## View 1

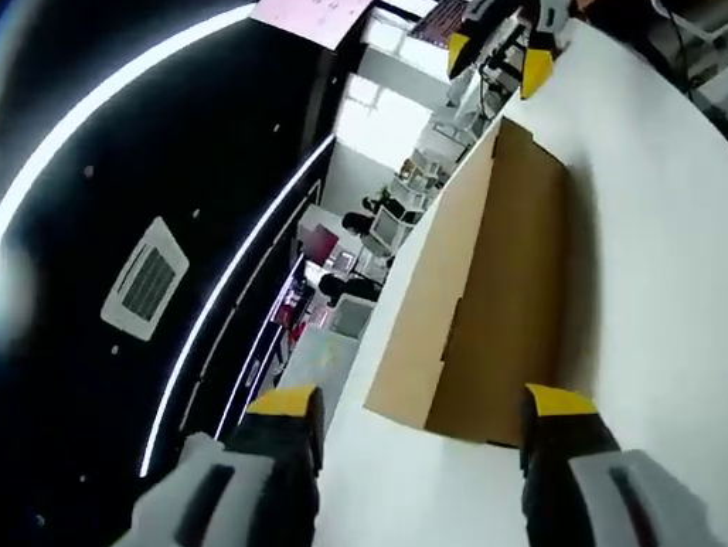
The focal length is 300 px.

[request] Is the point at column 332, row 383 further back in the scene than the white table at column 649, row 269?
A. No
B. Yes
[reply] B. Yes
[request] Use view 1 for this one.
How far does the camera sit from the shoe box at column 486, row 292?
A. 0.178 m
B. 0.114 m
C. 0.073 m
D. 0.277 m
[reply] A. 0.178 m
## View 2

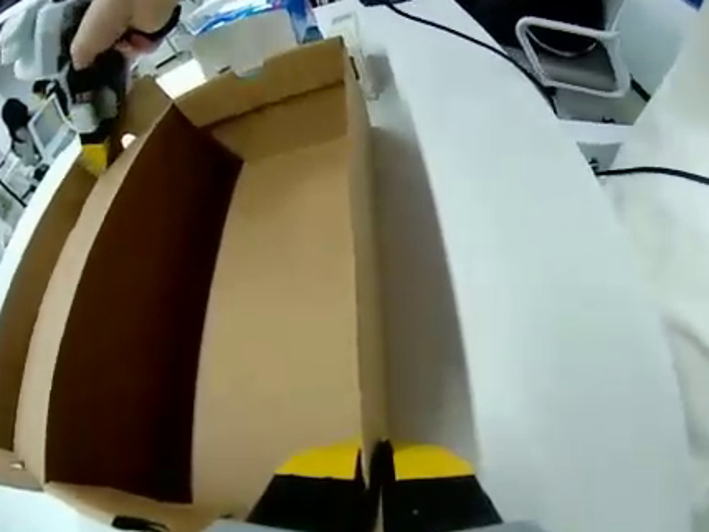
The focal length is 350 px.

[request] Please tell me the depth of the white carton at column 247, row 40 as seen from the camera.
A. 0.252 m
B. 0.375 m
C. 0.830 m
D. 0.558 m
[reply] A. 0.252 m
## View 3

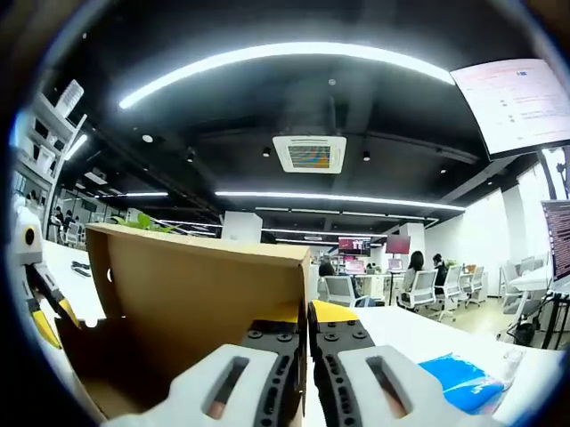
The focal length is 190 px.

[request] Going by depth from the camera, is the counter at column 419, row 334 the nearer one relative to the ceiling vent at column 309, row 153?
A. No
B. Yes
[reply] B. Yes
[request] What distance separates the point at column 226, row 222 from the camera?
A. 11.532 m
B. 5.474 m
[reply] B. 5.474 m
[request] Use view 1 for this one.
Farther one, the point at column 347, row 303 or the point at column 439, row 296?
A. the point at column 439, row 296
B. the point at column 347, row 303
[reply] B. the point at column 347, row 303
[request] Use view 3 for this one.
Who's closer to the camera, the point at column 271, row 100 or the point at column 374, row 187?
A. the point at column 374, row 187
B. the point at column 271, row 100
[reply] B. the point at column 271, row 100
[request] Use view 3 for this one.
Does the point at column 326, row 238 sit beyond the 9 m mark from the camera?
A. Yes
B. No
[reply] B. No
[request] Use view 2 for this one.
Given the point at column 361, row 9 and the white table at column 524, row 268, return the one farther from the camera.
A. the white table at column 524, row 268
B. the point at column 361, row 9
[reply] B. the point at column 361, row 9
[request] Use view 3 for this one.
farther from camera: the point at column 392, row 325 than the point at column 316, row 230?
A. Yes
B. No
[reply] B. No
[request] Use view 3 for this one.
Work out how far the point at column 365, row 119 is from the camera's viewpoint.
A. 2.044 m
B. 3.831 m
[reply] A. 2.044 m
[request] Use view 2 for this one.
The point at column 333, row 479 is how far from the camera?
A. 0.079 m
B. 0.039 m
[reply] A. 0.079 m
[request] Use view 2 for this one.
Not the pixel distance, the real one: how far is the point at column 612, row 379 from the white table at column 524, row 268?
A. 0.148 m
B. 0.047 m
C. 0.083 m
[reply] C. 0.083 m
